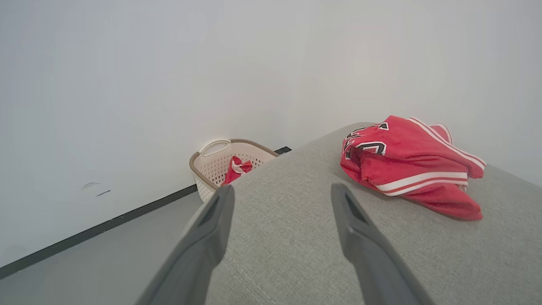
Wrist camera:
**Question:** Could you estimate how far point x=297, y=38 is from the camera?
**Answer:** About 84.2 centimeters

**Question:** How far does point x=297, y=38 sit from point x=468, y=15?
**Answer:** About 48.6 centimeters

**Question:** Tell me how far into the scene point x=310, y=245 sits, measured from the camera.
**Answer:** About 24.8 centimeters

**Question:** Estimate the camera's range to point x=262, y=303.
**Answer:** About 20.7 centimeters

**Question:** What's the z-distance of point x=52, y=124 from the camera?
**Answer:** About 46.2 centimeters

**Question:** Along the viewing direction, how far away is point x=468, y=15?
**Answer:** About 52.6 centimeters

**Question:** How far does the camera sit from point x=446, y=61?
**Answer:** About 58.7 centimeters

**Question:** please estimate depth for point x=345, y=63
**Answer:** About 78.4 centimeters

